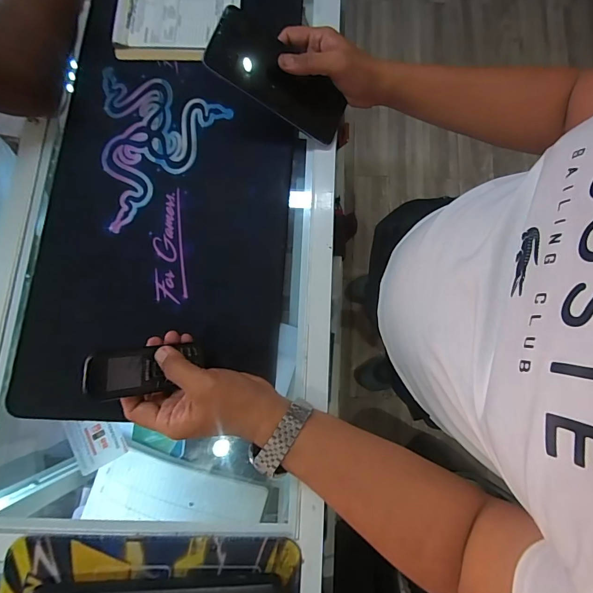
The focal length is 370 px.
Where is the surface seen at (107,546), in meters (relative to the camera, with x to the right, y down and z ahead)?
(-0.187, 0.250, 0.444)

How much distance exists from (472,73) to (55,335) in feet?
1.926

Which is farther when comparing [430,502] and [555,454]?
[430,502]

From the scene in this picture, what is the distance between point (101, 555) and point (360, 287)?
115.4cm

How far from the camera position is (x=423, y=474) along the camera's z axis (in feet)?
1.202

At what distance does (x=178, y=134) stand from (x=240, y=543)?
1.564ft

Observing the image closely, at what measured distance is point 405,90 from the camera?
0.395 meters

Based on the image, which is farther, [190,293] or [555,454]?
[190,293]

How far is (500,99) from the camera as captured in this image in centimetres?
37.9

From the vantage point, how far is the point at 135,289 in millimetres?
478

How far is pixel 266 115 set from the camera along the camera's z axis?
0.459 metres

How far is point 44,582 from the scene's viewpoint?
1.457 feet

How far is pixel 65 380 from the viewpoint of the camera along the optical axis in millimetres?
480

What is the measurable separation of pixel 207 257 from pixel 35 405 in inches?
9.68

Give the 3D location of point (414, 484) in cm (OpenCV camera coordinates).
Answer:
(11.4, 17.3, 35.7)

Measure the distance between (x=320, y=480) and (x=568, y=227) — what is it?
11.90 inches

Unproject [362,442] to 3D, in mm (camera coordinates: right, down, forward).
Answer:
(70, 143, 386)

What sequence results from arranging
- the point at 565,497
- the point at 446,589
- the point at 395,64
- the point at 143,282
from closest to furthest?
the point at 565,497
the point at 446,589
the point at 395,64
the point at 143,282

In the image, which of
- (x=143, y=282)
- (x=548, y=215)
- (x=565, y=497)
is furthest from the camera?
(x=143, y=282)

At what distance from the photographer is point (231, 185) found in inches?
18.51

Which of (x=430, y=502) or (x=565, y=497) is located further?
(x=430, y=502)

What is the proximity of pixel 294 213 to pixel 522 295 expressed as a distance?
0.951 feet

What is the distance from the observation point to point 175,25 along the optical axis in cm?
49.9
